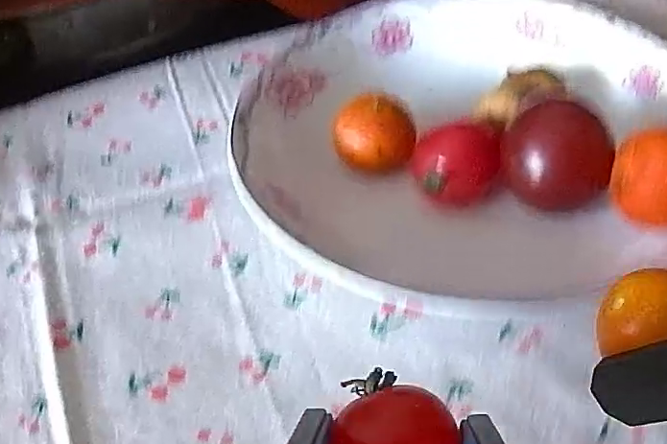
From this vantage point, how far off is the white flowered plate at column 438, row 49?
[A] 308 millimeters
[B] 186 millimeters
[A] 308 millimeters
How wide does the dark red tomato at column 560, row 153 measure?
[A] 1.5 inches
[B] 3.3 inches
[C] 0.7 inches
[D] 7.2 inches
[A] 1.5 inches
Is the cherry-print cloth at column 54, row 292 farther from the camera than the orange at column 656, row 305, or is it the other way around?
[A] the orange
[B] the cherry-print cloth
[B] the cherry-print cloth
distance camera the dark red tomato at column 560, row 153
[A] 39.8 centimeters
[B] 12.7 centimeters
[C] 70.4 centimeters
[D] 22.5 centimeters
[D] 22.5 centimeters
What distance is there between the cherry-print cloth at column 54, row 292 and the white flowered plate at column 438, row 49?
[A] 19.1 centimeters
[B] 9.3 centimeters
[A] 19.1 centimeters
